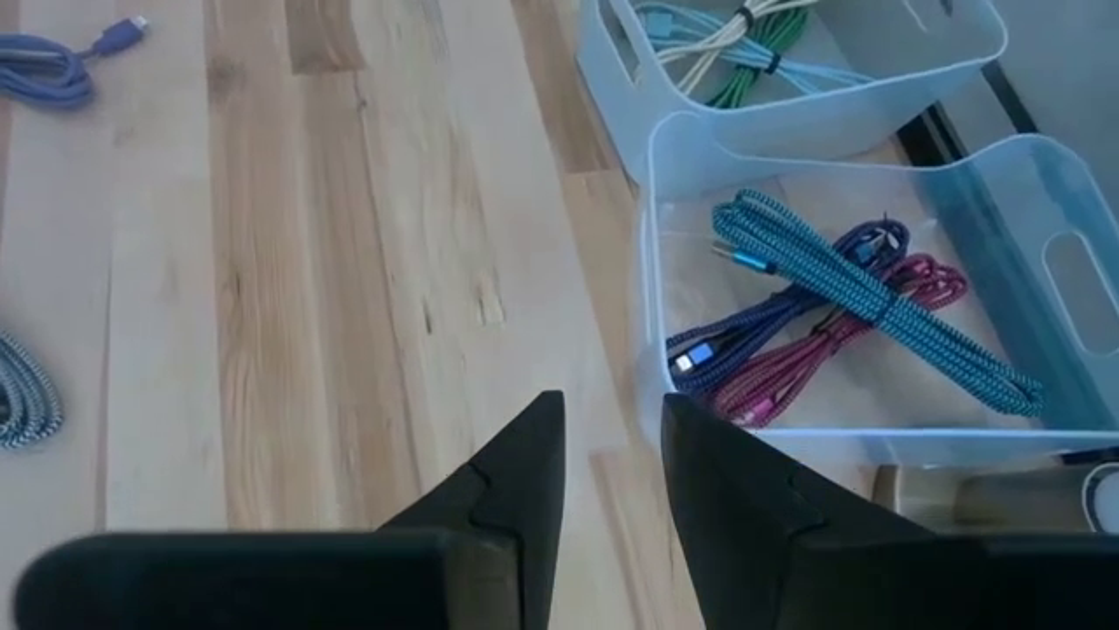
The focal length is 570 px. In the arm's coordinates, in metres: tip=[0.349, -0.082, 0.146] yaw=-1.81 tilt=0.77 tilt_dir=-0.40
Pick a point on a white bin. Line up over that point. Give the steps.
White bin: at (915, 42)
Going straight down, the gripper lands at: (533, 496)
Offset right in the image ≈ 0.211 m
Offset up in the image ≈ 0.249 m
Image right, in the arm's axes = (cos(yaw), sin(yaw)) = (cos(-1.81), sin(-1.81)) = (-0.237, -0.972)
Image up, in the arm's axes = (-sin(yaw), cos(yaw)) = (0.972, -0.237)
Move = offset right × image right + offset up × image up = 0.211 × (-0.237, -0.972) + 0.249 × (0.972, -0.237) = (0.192, -0.264) m
Target = tip + move = (0.349, -0.082) + (0.192, -0.264) = (0.541, -0.346) m
Length of the move = √(0.192² + (-0.264)²) = 0.326 m
Lined up before the move (within 0.02 m)? 0.326 ≥ 0.02, so no
